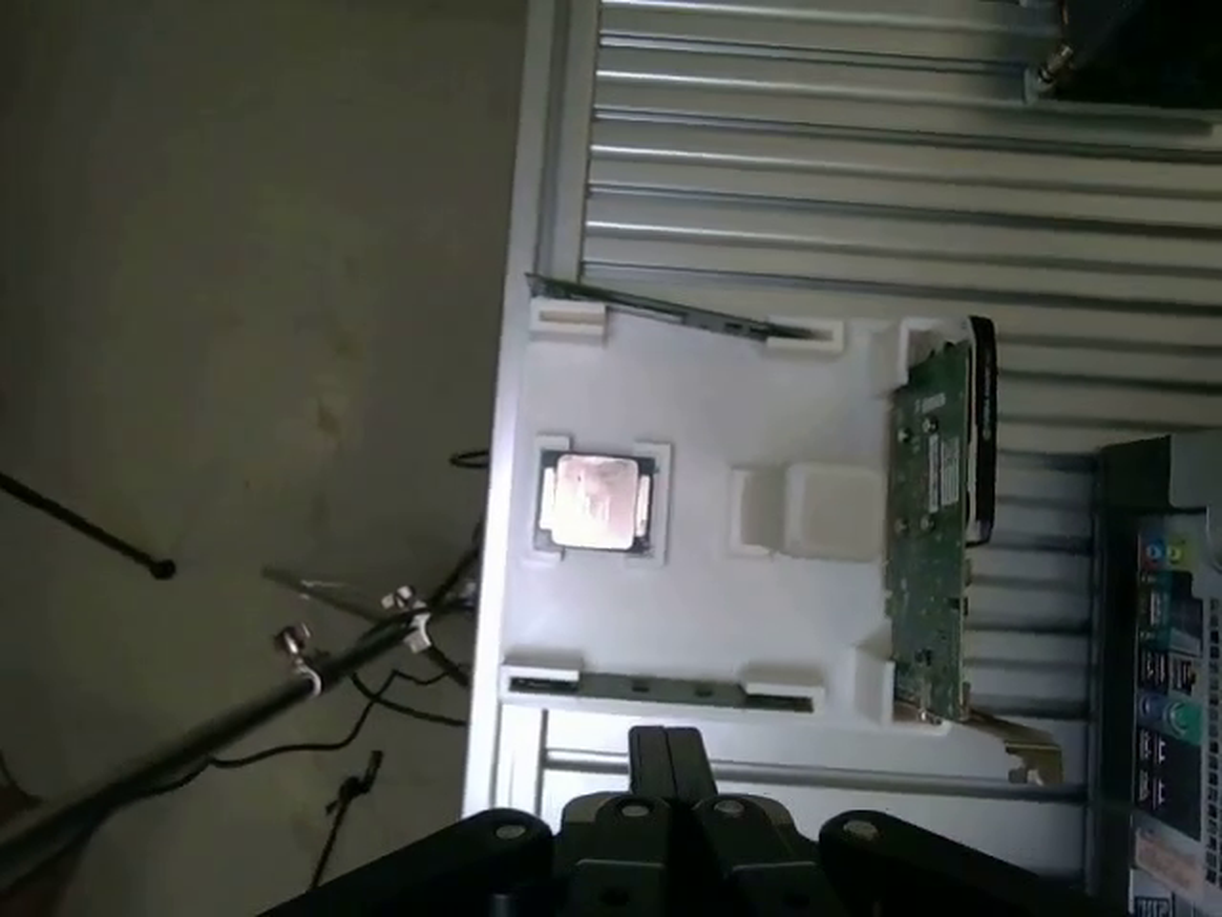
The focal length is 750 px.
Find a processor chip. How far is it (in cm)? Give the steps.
Pixel: (596, 497)
Edges: (540, 498), (651, 506)
Size in the image = √((651 − 540)² + (506 − 498)²) = 111 px
Actual size ≈ 5.1 cm
Distance = focal length × actual size ÷ size in the image = 750 × 5.1 ÷ 111 = 34.5 cm
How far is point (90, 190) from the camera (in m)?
1.297
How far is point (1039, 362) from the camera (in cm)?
37.0
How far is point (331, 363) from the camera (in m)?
1.257
